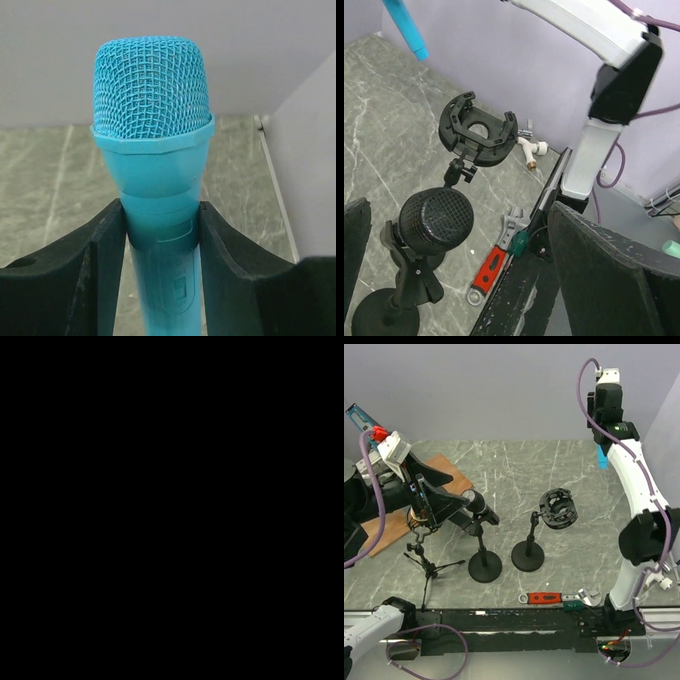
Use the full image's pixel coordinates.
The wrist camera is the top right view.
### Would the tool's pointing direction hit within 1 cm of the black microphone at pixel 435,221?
no

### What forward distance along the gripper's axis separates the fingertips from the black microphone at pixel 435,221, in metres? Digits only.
0.008

